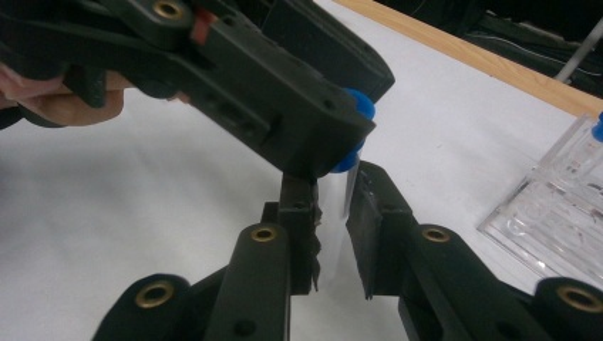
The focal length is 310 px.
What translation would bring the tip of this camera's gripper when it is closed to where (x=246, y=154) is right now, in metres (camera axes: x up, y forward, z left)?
(0.020, 0.162, 0.057)

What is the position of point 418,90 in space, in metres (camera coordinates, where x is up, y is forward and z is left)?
(0.089, 0.343, -0.131)

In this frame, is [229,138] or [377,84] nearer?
[377,84]

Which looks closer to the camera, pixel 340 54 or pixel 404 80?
pixel 340 54

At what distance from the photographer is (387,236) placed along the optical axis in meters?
0.076

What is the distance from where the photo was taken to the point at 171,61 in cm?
7.0

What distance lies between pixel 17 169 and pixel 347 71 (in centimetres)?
30.4

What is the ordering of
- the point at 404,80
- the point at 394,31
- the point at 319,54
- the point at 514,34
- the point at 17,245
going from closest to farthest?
1. the point at 319,54
2. the point at 17,245
3. the point at 404,80
4. the point at 394,31
5. the point at 514,34

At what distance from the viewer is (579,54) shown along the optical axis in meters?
1.279

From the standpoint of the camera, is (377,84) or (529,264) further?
(529,264)

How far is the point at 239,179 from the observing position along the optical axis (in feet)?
0.841

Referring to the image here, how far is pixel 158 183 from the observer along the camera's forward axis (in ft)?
0.823

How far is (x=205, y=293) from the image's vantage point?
0.213 ft

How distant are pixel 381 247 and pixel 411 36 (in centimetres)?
47.0

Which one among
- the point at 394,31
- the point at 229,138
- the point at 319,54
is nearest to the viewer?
the point at 319,54

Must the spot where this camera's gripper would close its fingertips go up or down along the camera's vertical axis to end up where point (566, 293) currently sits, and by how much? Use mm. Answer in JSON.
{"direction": "down", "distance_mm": 16}

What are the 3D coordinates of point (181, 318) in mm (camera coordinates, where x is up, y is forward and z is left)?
(-26, 53, 21)

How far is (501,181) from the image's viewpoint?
10.37 inches

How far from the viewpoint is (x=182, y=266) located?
0.208m

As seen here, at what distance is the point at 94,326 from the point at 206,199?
104mm

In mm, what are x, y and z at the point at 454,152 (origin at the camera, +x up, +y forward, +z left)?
(16, 283, -141)

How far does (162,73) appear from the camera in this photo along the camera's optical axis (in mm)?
72

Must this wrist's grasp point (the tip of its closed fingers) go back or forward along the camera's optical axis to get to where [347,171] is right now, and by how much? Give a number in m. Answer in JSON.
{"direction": "back", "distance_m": 0.033}

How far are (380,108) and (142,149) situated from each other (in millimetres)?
232

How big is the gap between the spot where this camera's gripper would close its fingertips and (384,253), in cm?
4.0

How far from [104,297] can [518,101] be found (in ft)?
1.368

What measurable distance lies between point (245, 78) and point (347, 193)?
1.61 inches
